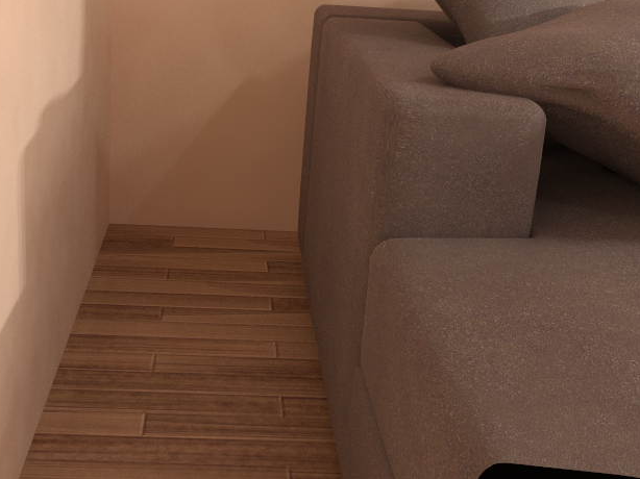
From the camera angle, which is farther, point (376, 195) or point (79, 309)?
point (79, 309)

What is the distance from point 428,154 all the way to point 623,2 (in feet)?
2.13

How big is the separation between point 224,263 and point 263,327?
16.3 inches

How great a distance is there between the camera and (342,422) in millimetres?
1688

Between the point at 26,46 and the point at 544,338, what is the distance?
977 millimetres

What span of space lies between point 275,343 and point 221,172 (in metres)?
0.82

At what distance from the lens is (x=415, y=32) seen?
2.09 m

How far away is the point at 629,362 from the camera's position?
107 centimetres

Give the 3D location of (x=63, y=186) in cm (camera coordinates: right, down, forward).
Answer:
(-56, -11, 199)

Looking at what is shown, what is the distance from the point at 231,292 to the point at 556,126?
3.90ft

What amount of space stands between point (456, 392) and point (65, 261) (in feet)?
4.23

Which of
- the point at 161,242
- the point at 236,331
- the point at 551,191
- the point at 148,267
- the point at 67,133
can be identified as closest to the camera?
the point at 551,191

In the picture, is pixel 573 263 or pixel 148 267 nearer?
pixel 573 263

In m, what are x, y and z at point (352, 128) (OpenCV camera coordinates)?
(0.06, -0.20, 1.69)

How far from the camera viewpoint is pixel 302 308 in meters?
2.46

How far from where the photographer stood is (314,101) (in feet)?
7.94

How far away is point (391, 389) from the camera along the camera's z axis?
1.26 m

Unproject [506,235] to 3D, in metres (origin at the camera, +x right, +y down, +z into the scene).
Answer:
(0.29, -0.01, 1.49)

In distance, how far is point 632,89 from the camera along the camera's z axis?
55.9 inches

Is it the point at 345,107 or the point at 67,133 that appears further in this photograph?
the point at 67,133

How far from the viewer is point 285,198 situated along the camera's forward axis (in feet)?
9.70

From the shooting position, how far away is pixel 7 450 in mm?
1567

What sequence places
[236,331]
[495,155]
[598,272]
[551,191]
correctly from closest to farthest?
[598,272] → [495,155] → [551,191] → [236,331]
